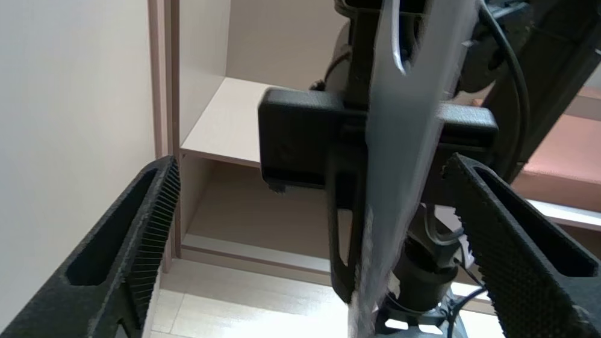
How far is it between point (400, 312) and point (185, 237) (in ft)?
2.611

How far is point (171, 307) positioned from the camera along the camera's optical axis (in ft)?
3.461

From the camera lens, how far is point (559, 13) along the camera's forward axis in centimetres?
42.6

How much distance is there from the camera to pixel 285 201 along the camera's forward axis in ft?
4.680

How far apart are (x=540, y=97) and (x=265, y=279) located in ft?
3.079

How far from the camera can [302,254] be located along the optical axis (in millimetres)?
1256

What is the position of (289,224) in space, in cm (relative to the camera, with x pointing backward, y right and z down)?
(-134.8, -4.4, 18.7)

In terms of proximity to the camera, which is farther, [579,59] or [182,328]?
[182,328]

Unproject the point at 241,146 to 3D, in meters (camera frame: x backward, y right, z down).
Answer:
(-1.049, -0.160, -0.061)

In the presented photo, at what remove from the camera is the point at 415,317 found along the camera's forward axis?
537mm

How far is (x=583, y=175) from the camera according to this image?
1121mm

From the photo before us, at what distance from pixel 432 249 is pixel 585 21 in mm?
284

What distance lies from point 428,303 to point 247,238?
2.582 ft

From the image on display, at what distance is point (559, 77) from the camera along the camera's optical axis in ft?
1.420

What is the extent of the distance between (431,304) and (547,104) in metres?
0.283

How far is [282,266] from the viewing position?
118.7cm

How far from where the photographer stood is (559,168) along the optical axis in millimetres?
1115

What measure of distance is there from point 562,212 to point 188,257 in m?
1.068

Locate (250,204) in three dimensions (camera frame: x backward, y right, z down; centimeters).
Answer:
(-136.8, -18.0, 12.1)

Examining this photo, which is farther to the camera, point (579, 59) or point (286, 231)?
point (286, 231)
